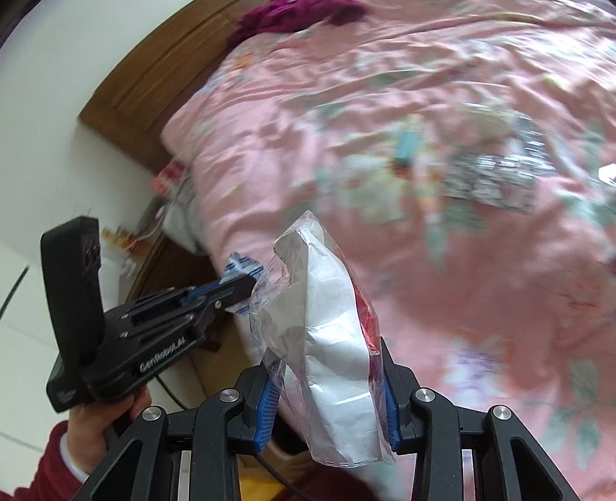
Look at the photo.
### Answer this for the image: point x=526, y=322 closer to the camera than point x=234, y=289?
Yes.

### What's the distance between point x=265, y=486 and point x=138, y=248?
Around 0.987 m.

### How far is point x=352, y=162 from where the picture was taken?
Around 0.276 m.

### For this image, is the camera closer to point x=265, y=486 or not, when compared with point x=138, y=248?
Yes.

